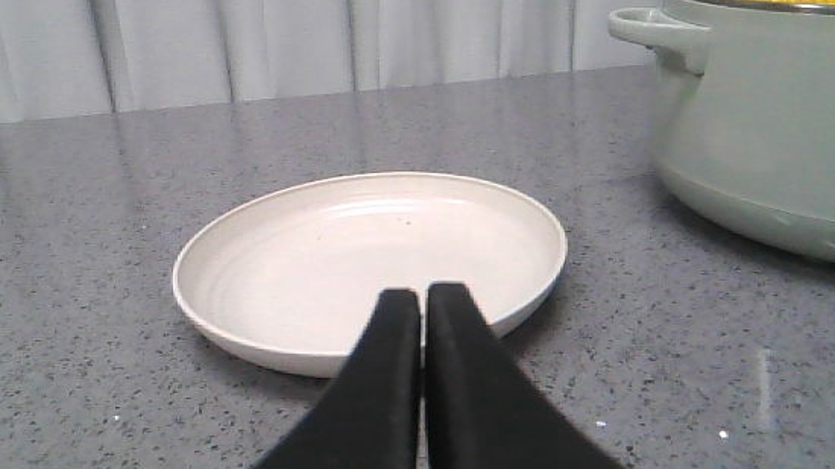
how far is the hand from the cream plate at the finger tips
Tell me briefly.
roughly 285 mm
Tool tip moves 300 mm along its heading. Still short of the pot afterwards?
no
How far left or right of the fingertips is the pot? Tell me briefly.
For the pot: 176 mm right.
